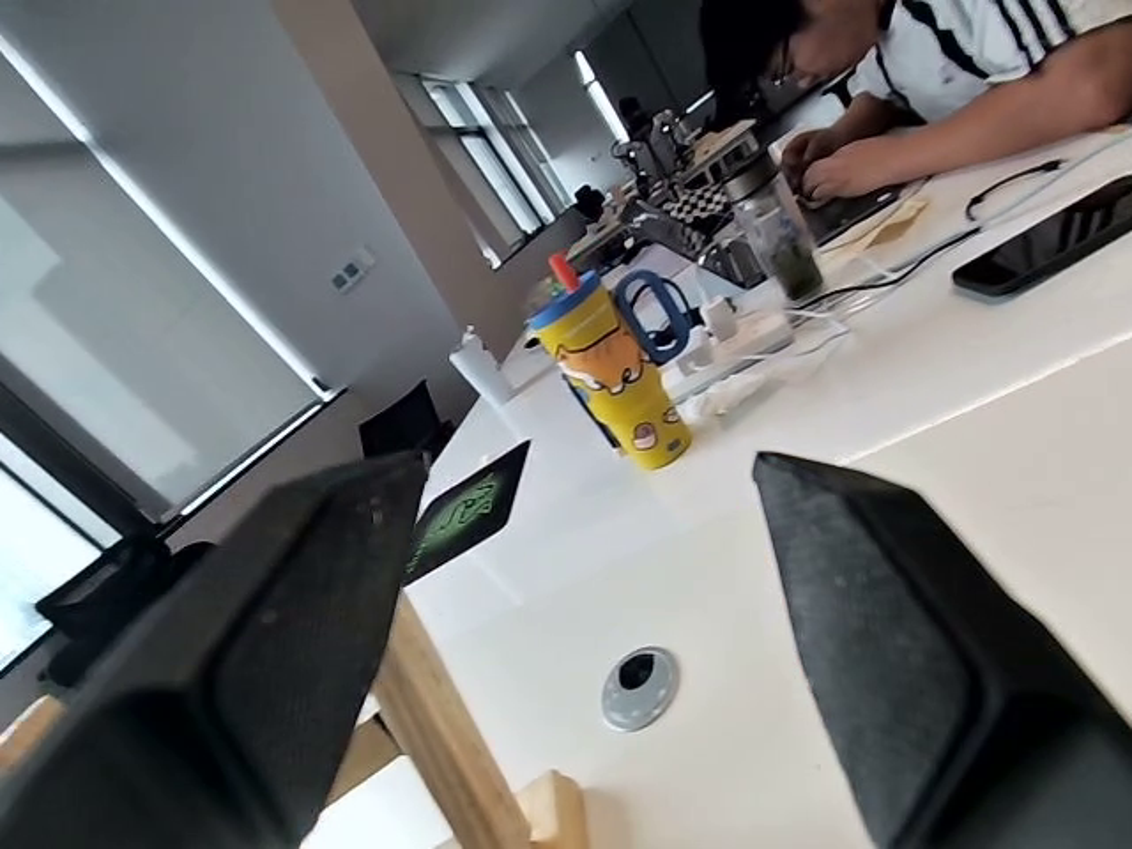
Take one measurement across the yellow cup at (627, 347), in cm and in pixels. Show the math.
Real size ≈ 20.2 cm
Endpoints: (582, 285), (691, 435)
Size in pixels = √((691 - 582)² + (435 - 285)²) = 185 px
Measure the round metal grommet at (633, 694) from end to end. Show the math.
Real size ≈ 6.0 cm
Endpoints: (607, 722), (673, 655)
Size in pixels = √((673 - 607)² + (722 - 655)²) = 94 px
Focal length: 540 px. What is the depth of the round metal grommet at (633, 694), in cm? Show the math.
Distance = focal length × real size / size in pixels = 540 × 6.0 / 94 = 34.5 cm
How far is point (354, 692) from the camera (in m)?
0.077
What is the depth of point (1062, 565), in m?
0.260
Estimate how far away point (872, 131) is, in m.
1.030
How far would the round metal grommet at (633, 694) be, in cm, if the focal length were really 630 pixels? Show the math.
Distance = focal length × real size / size in pixels = 630 × 6.0 / 94 = 40.2 cm
